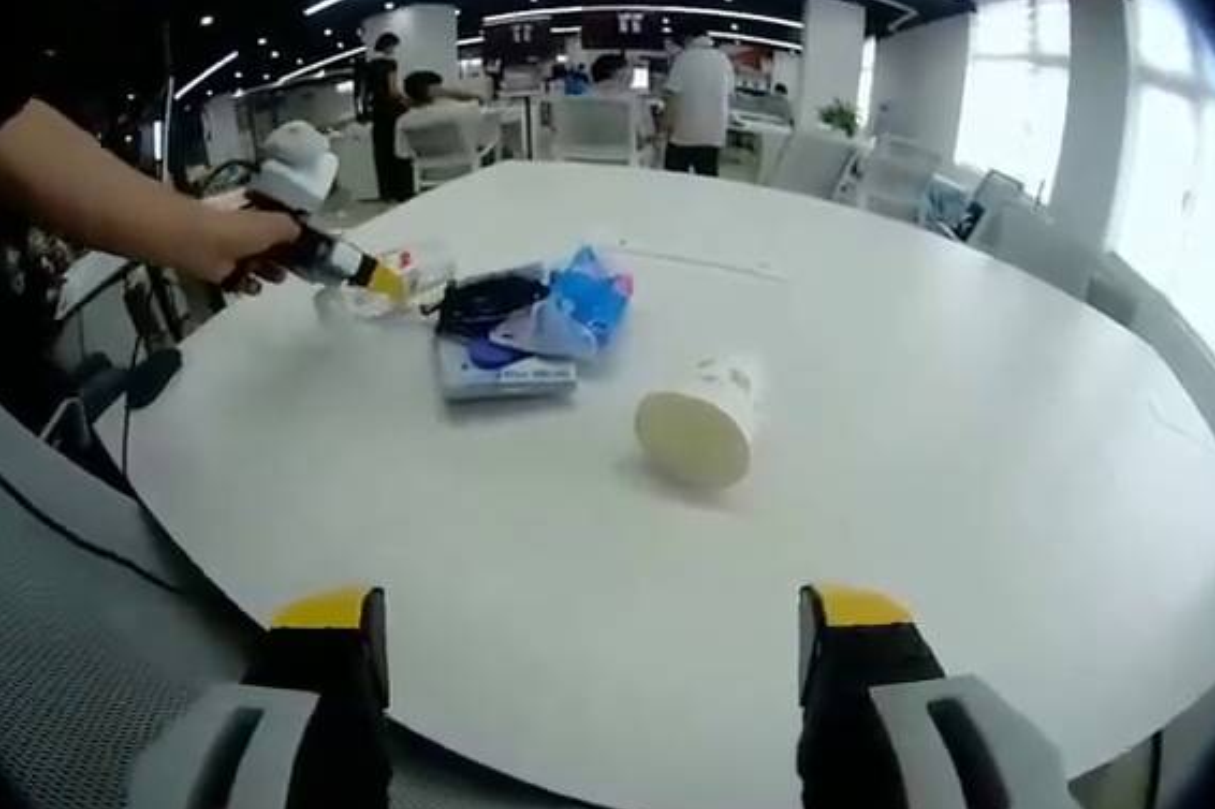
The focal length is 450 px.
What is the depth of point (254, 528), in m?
0.24
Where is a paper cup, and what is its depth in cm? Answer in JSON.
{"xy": [694, 428], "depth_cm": 26.4}
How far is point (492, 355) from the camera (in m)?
0.38
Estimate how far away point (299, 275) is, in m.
0.34
